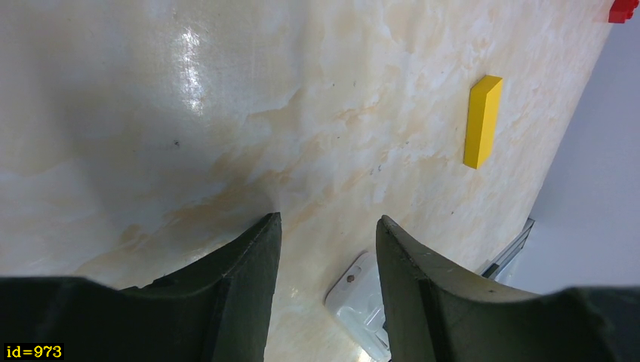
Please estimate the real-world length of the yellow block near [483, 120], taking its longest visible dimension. 78 millimeters
